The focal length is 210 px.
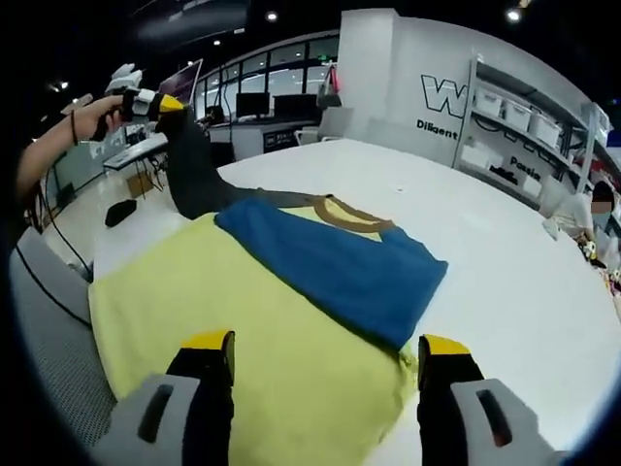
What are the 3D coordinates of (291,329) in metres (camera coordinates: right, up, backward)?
(-0.027, -0.075, -0.165)

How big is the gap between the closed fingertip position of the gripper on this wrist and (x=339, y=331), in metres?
0.04

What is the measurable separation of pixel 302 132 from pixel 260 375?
7.872ft

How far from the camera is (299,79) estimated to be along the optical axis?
9.306ft

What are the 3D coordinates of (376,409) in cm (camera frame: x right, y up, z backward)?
(4.0, -12.1, -11.0)

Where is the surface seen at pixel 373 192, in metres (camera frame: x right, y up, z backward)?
(0.106, 0.107, -0.416)

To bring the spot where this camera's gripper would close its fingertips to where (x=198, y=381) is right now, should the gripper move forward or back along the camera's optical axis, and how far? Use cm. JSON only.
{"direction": "back", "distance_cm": 7.0}

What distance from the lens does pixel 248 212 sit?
29.7 cm

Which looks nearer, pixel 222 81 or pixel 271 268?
pixel 271 268

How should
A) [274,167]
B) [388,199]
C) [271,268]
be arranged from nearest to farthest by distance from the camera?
[271,268], [388,199], [274,167]

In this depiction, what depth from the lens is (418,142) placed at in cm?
91.9

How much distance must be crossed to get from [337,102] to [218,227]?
8.240ft

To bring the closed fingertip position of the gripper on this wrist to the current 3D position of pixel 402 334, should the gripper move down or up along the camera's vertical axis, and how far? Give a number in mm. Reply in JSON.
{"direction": "down", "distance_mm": 21}

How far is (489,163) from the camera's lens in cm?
140.9

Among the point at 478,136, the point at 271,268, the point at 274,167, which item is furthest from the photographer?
the point at 478,136

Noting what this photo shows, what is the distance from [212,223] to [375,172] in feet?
1.46

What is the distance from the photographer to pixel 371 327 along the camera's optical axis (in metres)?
0.16

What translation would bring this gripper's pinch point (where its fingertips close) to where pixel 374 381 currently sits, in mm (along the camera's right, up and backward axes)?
(28, -51, -2)

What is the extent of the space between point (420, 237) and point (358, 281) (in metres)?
0.15

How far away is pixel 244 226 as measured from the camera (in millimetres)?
271

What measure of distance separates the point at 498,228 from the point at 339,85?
8.437 ft

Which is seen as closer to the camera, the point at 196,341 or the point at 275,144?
the point at 196,341

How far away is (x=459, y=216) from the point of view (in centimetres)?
37.2

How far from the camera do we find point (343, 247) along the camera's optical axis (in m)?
0.26

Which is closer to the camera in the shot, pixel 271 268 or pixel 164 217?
pixel 271 268

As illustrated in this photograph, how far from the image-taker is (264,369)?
5.24 inches

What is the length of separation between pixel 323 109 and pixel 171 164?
7.849 feet
